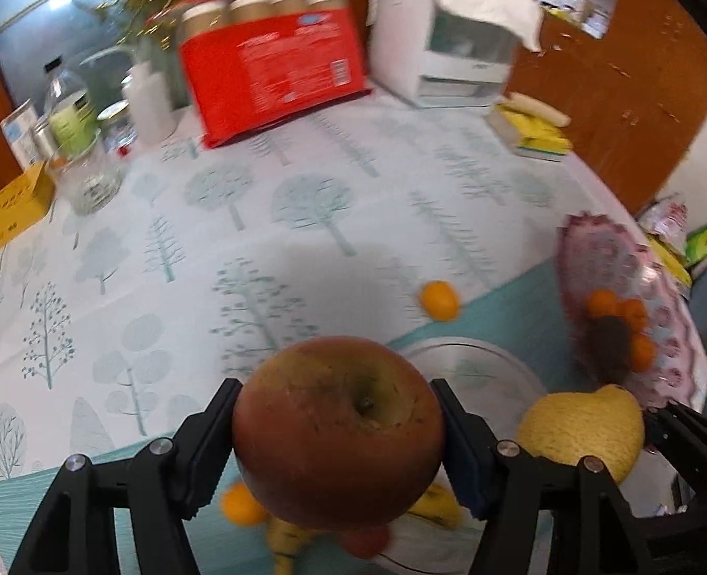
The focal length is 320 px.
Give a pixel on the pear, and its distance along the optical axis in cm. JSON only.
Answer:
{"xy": [583, 435], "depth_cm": 9.2}

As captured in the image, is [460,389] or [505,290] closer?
[460,389]

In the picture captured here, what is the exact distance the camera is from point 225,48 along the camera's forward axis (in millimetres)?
277

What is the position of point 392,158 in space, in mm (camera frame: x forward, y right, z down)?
(385, 51, -166)

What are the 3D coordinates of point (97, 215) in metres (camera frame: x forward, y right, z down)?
(0.290, -0.312, -0.095)

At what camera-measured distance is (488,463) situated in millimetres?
67

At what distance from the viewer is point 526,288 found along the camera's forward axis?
30.3cm

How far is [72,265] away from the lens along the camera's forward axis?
25.0 cm

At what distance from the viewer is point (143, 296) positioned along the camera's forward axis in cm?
24.5

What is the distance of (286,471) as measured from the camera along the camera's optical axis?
67 mm

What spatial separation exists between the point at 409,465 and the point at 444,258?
25.7cm

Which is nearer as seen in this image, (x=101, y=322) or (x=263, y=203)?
(x=101, y=322)

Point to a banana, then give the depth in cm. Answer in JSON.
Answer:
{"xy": [282, 545], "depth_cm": 14.6}

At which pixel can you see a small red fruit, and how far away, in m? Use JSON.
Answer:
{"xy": [365, 543], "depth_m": 0.149}

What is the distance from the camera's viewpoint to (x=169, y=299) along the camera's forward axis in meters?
0.247

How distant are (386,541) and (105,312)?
302 mm

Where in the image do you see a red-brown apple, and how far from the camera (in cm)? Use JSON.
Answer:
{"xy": [337, 430], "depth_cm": 7.1}

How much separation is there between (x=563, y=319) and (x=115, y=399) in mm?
435

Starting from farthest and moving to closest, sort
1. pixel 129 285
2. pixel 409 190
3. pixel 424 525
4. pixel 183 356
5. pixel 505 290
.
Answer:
pixel 409 190, pixel 505 290, pixel 129 285, pixel 183 356, pixel 424 525

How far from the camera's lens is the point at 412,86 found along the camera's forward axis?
0.440 m

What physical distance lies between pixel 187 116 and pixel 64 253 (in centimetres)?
29.7
